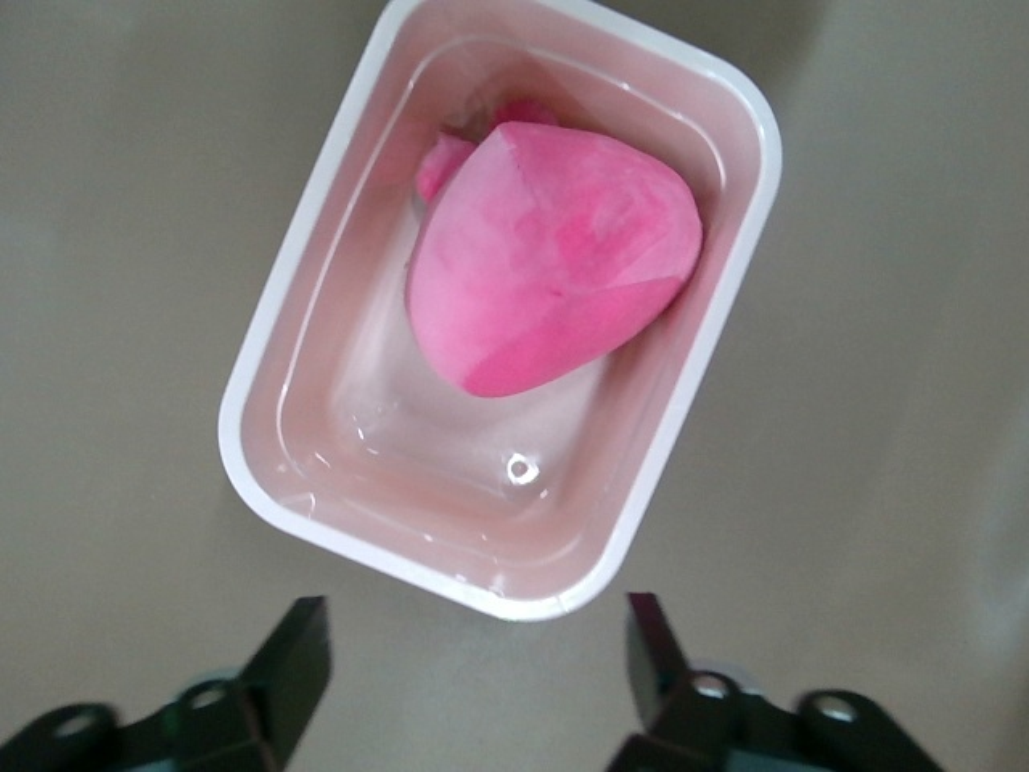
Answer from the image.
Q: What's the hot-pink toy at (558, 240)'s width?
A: Best guess: 7.0in.
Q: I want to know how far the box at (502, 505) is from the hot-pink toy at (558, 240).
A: I get 8.1in.
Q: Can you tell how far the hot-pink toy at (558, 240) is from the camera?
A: Estimated at 13.5in.
